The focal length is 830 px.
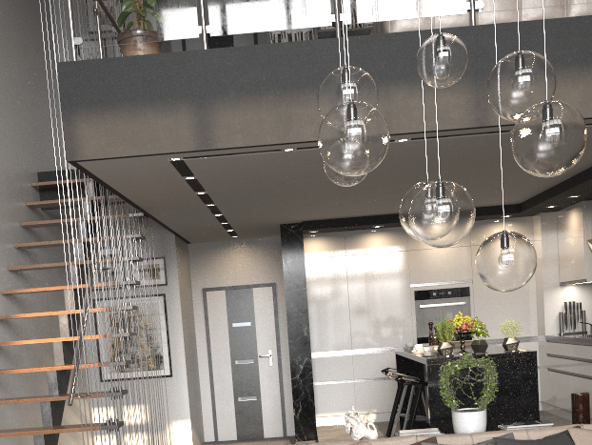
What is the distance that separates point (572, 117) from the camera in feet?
9.10

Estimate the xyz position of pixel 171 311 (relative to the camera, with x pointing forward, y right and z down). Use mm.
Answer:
(9876, -1474, 1032)

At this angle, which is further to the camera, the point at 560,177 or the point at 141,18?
the point at 560,177

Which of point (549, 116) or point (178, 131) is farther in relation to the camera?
point (178, 131)

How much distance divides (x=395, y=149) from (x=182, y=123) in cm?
146

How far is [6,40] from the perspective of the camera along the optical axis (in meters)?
8.35

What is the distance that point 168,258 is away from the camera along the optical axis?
9941mm

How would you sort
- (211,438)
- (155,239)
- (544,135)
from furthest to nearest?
(211,438), (155,239), (544,135)

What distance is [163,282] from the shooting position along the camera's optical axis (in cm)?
990

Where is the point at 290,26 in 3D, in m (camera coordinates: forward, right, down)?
(5.56, -0.04, -1.18)

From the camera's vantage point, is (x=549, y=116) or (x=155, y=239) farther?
(x=155, y=239)

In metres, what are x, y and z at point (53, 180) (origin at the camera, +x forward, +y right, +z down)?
(8.77, -2.48, -0.42)

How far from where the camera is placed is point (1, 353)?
701 centimetres

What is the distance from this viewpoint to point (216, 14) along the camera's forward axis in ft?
18.3

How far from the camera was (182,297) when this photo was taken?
10.1m

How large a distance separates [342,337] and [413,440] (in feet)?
17.0

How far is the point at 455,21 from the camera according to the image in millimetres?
5592

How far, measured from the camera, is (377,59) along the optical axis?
5.45 m

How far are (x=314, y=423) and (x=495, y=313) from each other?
2.52 m

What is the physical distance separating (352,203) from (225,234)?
2.44 m

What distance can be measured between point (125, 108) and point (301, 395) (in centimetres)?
505

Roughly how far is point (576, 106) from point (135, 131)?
2716 millimetres

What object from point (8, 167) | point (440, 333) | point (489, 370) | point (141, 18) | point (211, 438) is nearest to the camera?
point (489, 370)
